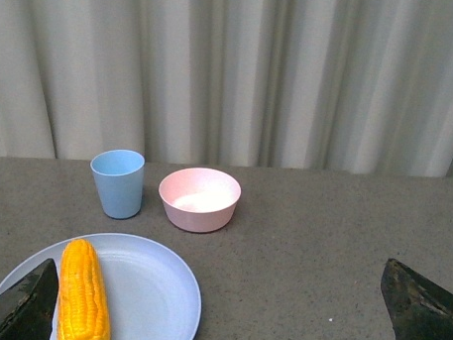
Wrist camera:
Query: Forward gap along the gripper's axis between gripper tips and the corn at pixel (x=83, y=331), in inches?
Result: 6.5 in.
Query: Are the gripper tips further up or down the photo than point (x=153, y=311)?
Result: Up.
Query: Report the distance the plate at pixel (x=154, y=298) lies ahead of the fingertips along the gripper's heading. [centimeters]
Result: 24.5 cm.
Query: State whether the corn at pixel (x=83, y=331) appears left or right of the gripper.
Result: Left.
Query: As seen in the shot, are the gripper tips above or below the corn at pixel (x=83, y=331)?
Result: Above.
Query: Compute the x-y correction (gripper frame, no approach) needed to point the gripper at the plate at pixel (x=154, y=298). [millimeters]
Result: Left 38 mm, down 272 mm.
